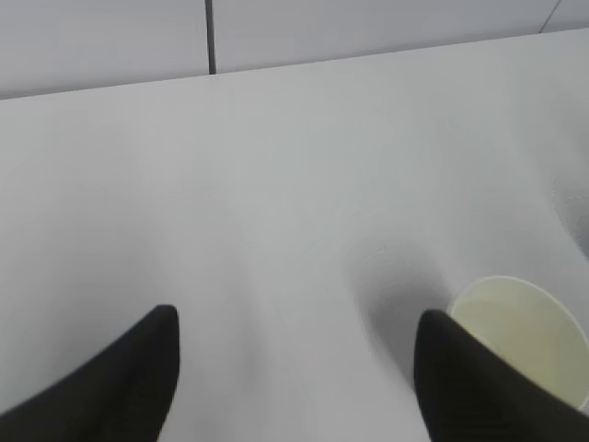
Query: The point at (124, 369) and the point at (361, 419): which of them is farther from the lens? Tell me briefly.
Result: The point at (361, 419) is further away.
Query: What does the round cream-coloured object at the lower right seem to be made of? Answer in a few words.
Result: Paper or plastic
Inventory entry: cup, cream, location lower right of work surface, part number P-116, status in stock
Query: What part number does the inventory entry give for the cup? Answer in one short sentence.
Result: The part number for the cup is P-116.
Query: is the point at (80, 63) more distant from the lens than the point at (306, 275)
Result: Yes.
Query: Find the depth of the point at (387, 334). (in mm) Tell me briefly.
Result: The point at (387, 334) sits about 306 mm away.
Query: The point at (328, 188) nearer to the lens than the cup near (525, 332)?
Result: No.
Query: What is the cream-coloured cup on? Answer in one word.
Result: Table
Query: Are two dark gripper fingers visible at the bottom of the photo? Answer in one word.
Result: Yes
